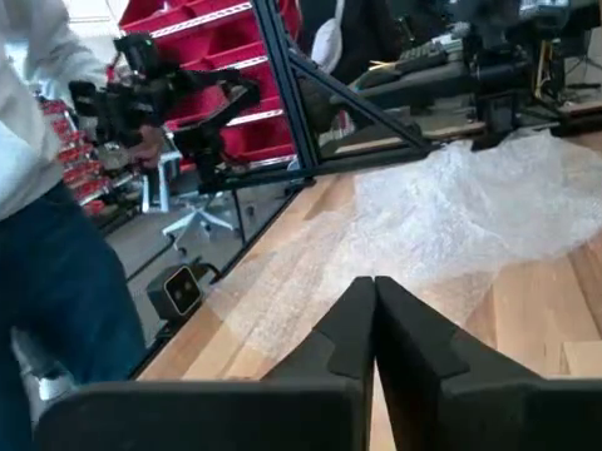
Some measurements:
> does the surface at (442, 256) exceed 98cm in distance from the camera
Nope.
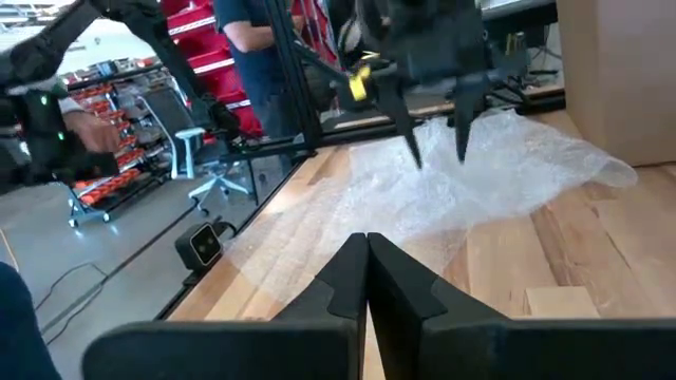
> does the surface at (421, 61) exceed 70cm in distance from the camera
Nope.
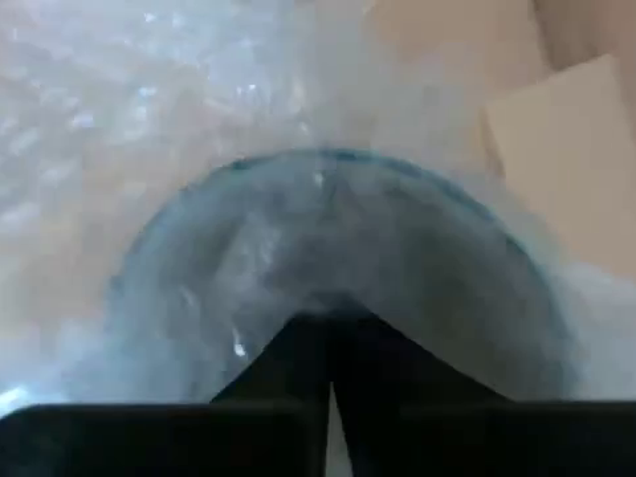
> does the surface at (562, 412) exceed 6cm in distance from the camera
Nope.
